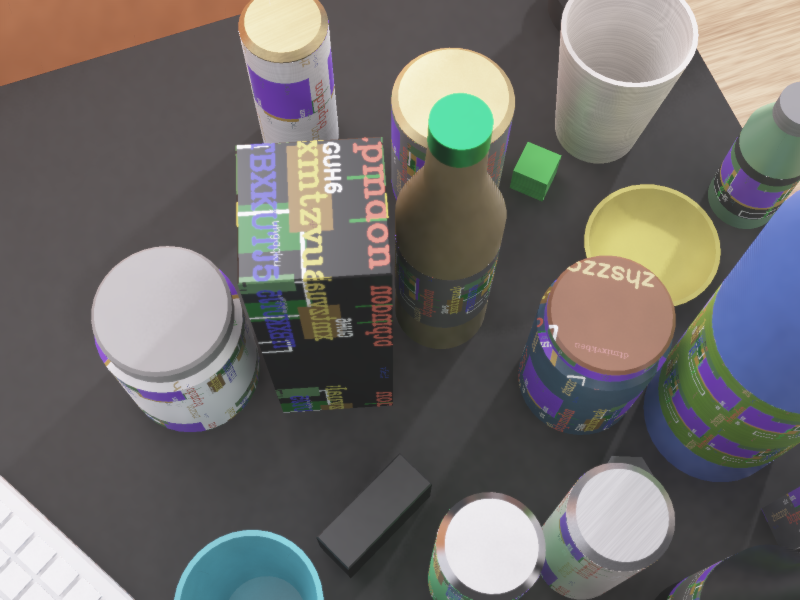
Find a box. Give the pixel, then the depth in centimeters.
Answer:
[318,269], 47.1 centimeters

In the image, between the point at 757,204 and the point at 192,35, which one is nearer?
the point at 757,204

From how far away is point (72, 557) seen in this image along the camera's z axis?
24.30 inches

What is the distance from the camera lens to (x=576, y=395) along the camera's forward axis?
586 millimetres

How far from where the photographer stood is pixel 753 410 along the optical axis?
1.717 feet

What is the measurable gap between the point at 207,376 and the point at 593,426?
0.23 metres

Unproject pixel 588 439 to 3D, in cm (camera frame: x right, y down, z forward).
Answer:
(11.9, 8.8, 66.0)

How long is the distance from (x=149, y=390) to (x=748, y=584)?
0.32m

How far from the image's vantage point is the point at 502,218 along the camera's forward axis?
55.7cm

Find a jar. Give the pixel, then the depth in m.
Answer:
(595,344), 0.556 m

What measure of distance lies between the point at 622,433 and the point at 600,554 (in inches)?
6.69

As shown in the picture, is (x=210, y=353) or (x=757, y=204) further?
(x=757, y=204)

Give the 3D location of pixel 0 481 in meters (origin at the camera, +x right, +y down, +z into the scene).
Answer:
(-0.241, 0.110, 0.634)

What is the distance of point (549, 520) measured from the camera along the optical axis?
1.911 ft

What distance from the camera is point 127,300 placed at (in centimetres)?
57.3

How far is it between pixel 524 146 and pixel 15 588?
43.5 cm

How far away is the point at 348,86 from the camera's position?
75.5 cm

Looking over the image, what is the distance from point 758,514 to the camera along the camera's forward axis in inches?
25.31

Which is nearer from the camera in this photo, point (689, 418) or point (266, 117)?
point (689, 418)
